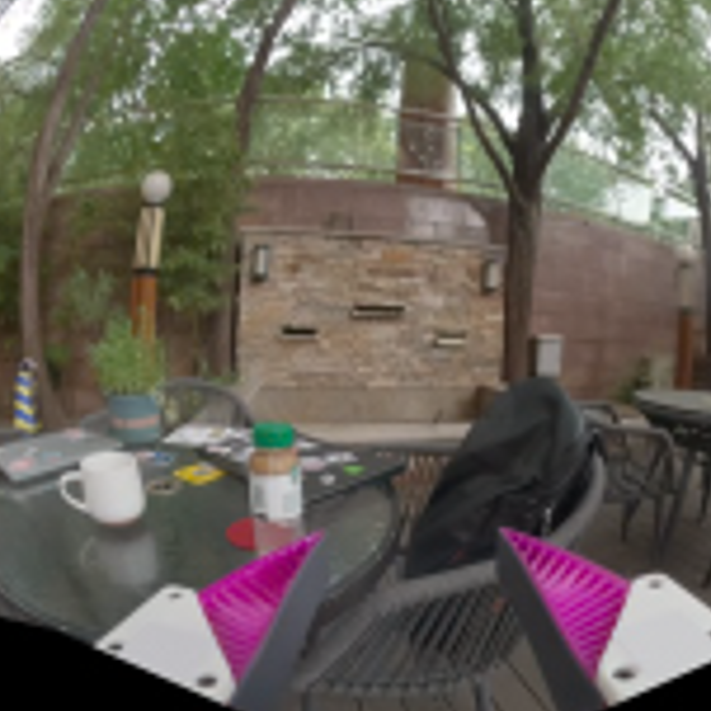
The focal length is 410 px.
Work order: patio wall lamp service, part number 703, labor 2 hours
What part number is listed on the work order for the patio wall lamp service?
The part number listed is 703.
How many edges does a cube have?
A cube has 12 edges.
How far back from the lens is the white jug-like vessel at (105, 482) (meters)? Format: JSON
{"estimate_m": 0.41}
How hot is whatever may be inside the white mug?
I can't tell the temperature of anything in the mug from a photo.
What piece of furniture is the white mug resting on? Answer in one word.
Table
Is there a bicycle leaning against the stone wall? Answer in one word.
No
